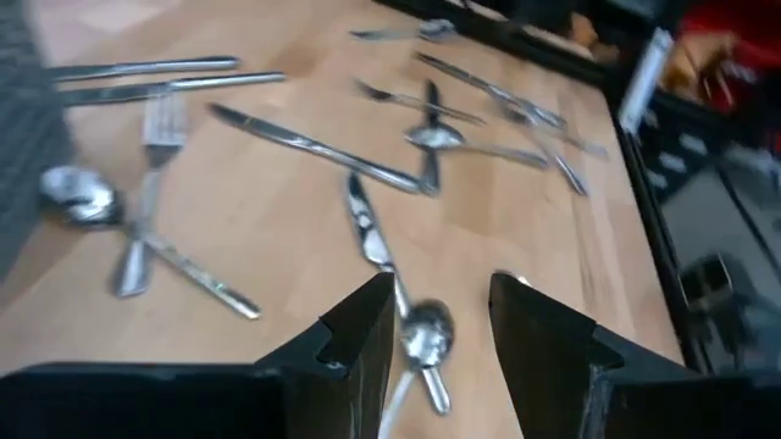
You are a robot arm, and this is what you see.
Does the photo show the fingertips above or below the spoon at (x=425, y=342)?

above

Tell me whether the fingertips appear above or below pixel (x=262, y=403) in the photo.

above

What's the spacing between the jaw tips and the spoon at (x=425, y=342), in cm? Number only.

17.6

